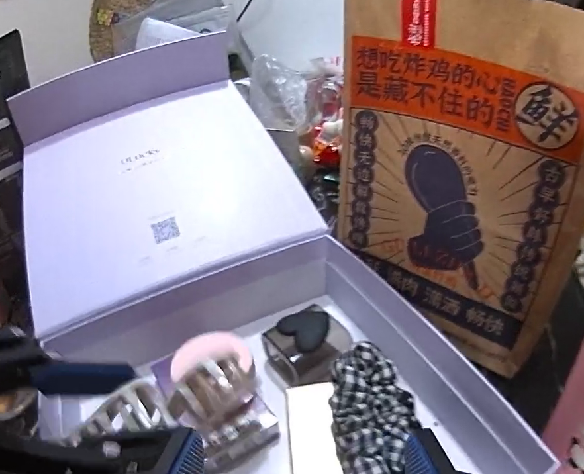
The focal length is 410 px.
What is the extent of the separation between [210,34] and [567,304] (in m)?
0.411

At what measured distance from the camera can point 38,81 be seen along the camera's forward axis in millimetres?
598

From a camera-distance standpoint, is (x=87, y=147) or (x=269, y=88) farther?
(x=269, y=88)

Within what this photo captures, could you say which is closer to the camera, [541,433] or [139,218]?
[541,433]

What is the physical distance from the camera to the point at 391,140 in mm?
235

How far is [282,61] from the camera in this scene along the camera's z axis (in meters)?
0.926

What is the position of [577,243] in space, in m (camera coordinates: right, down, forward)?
(0.151, -0.004, 0.181)

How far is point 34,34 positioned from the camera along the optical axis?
566 mm

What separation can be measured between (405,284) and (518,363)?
9.4 centimetres

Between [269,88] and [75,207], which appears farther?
[269,88]

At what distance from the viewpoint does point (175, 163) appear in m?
0.324

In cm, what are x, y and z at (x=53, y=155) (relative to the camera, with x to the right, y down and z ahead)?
(-21.7, -8.6, 32.8)

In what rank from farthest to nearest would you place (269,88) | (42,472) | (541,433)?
(269,88), (541,433), (42,472)

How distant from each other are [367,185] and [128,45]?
50.8cm

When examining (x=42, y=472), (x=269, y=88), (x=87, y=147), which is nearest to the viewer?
(x=42, y=472)

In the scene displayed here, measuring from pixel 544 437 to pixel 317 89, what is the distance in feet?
1.845

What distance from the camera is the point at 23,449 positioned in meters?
0.098

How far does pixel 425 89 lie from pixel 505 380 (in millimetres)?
192

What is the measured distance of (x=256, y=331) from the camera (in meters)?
0.289

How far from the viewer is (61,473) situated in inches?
4.00

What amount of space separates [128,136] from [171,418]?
0.262 metres

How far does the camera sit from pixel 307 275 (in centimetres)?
30.0

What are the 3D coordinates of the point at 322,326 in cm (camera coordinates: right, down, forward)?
(1.9, 5.4, 24.4)
